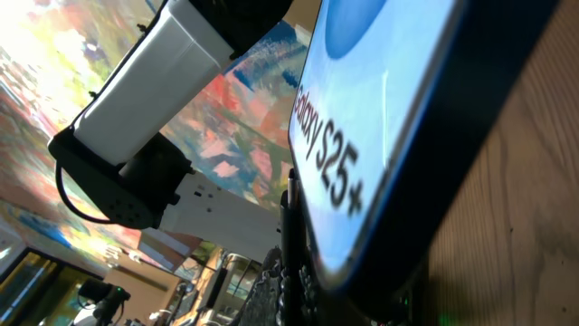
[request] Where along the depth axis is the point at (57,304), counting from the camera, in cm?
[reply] about 366.2 cm
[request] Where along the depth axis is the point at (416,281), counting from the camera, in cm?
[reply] about 42.0 cm
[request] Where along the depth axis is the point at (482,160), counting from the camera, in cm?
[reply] about 43.9 cm
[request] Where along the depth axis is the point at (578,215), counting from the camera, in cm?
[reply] about 29.8 cm
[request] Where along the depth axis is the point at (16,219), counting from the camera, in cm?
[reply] about 304.6 cm
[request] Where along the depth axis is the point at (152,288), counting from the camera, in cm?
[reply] about 346.8 cm
